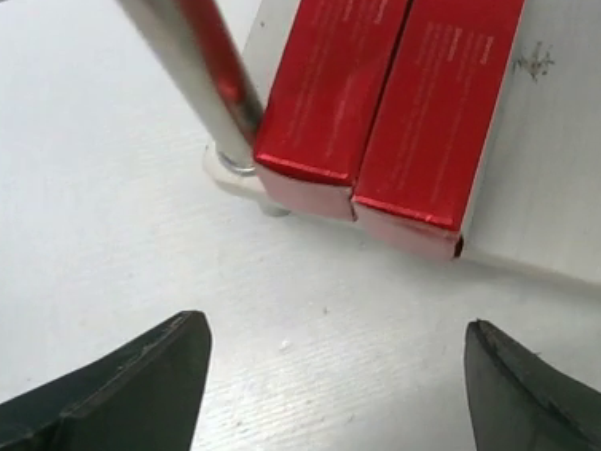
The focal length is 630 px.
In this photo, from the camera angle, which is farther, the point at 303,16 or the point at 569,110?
the point at 569,110

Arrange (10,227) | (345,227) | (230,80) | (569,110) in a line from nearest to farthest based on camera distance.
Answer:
(230,80) → (569,110) → (345,227) → (10,227)

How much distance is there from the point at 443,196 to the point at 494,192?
0.06 meters

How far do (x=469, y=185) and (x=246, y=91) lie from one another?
0.281 feet

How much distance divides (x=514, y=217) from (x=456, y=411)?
0.342 ft

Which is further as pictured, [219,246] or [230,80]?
[219,246]

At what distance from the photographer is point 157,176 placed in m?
0.36

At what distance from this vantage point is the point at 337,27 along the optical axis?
9.26 inches

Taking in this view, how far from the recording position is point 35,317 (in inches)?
13.62

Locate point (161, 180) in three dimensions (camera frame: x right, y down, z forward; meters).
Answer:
(-0.076, -0.024, 0.356)

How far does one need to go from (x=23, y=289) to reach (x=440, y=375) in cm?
22.8

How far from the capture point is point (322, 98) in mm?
228

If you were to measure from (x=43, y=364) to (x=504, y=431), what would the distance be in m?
0.29

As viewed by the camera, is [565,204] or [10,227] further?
[10,227]

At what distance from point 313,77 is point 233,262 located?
13.5cm

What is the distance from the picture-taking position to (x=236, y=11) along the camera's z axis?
0.38 metres

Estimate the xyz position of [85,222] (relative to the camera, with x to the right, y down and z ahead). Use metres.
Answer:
(-0.118, -0.001, 0.357)

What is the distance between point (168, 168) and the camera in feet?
1.17

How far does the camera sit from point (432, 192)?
213 mm

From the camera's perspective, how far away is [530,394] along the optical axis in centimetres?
9.2

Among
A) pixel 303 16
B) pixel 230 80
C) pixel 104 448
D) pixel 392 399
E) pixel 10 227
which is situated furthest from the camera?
pixel 10 227

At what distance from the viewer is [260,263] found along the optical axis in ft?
1.09

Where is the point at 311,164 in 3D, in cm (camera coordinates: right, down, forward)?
(0.4, -2.1, 22.2)
